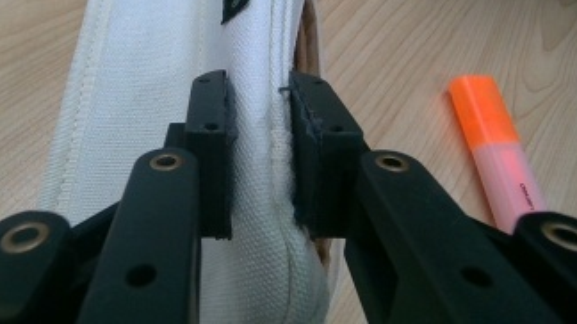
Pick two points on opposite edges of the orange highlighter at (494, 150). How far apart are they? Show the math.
Real span ≈ 2.3 cm
Endpoints: (474, 158), (520, 142)
Span in the image = √((520 − 474)² + (158 − 142)²) = 49 px
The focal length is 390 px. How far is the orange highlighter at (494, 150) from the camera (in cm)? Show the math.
Depth = focal length × real span ÷ span in the image = 390 × 2.3 ÷ 49 = 18.3 cm
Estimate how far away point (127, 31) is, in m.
0.186
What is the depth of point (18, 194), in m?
0.154
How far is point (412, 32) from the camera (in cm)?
23.7
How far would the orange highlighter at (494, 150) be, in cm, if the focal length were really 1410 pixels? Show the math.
Depth = focal length × real span ÷ span in the image = 1410 × 2.3 ÷ 49 = 66.2 cm
